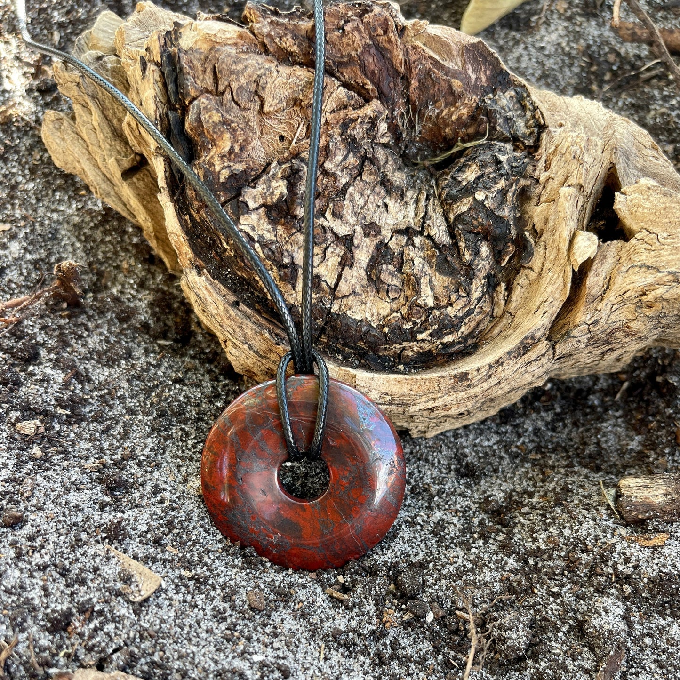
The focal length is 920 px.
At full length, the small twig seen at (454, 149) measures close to 0.6in.
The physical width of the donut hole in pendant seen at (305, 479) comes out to 0.4in.
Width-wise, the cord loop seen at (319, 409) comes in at 0.4in.
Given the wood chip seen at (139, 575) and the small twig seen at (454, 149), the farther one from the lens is the small twig.
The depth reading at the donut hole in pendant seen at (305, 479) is 7.5in.
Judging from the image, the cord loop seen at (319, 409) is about 0.8in long.
